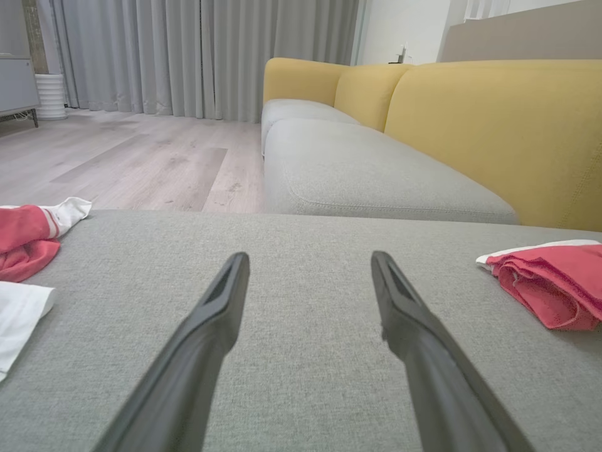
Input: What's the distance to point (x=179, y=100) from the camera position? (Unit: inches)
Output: ~133.3 in
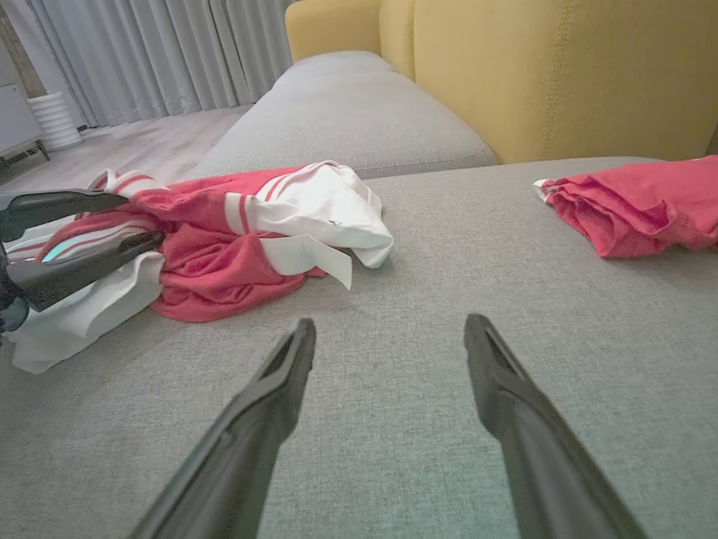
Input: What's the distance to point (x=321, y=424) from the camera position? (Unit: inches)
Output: ~6.7 in
